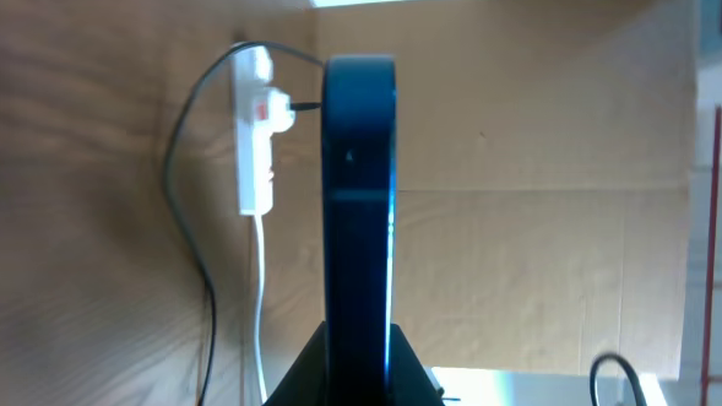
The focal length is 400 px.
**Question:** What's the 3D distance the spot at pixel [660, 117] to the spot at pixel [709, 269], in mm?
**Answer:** 3276 mm.

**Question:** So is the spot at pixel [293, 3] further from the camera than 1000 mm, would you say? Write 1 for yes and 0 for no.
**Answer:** 0

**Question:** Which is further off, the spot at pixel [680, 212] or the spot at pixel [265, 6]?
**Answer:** The spot at pixel [680, 212].

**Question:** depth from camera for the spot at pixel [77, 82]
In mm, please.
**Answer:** 249 mm.

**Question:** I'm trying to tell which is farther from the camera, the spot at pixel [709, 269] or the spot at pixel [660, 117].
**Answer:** The spot at pixel [709, 269].

